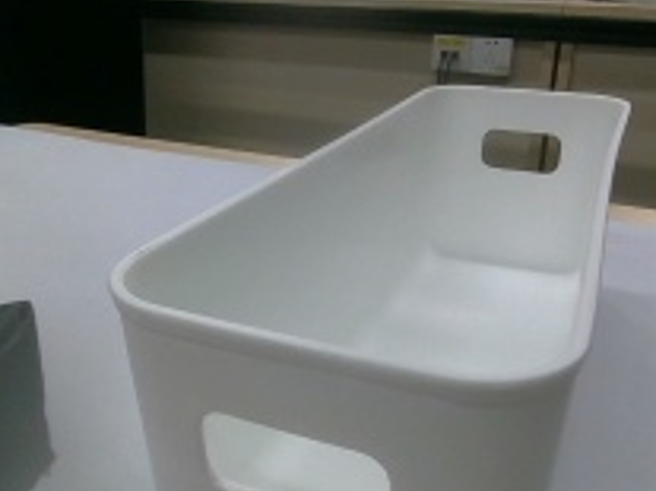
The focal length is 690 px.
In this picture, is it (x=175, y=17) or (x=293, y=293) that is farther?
(x=175, y=17)

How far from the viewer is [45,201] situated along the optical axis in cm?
48.1

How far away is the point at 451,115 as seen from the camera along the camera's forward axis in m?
0.36

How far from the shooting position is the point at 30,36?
1550mm

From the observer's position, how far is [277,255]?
8.60 inches

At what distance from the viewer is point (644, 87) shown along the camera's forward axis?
1.41 m

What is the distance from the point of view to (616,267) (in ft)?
1.29

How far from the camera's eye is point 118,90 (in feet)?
4.92

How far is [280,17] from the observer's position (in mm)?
1306

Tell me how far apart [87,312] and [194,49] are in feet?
5.12

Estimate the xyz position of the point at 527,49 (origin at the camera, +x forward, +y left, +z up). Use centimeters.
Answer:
(146.9, -41.7, 41.0)

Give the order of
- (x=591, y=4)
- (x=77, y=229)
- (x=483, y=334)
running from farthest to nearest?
1. (x=591, y=4)
2. (x=77, y=229)
3. (x=483, y=334)

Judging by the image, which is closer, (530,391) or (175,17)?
(530,391)

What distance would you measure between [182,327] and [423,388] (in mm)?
48

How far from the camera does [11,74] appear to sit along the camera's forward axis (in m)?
1.59

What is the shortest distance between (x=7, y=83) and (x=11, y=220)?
1.31 metres

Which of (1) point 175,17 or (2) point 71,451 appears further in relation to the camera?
(1) point 175,17

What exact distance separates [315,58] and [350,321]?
4.738ft

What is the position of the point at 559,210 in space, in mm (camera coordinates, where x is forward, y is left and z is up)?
(366, -122, 18)

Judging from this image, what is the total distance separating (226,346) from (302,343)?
0.64 inches

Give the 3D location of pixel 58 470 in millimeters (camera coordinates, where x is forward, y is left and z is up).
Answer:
(232, 93, -78)

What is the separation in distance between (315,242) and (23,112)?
1581mm

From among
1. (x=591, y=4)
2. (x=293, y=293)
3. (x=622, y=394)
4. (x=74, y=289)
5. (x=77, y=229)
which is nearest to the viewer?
(x=293, y=293)
